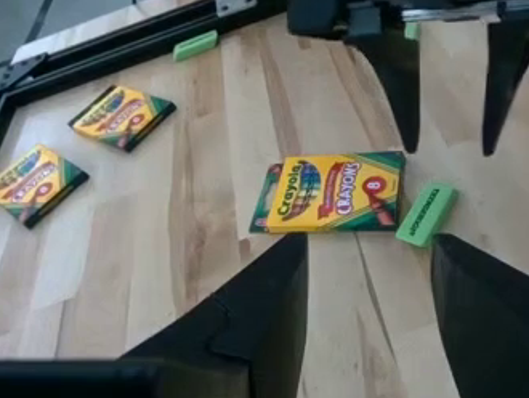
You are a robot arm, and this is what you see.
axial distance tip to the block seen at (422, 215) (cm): 22
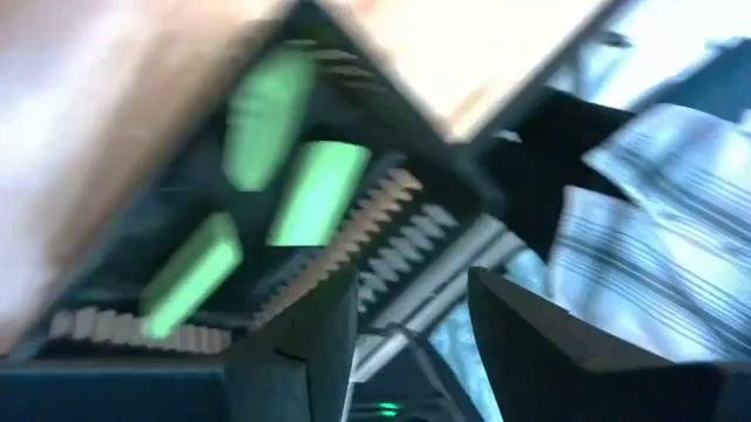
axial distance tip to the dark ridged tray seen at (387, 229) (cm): 6
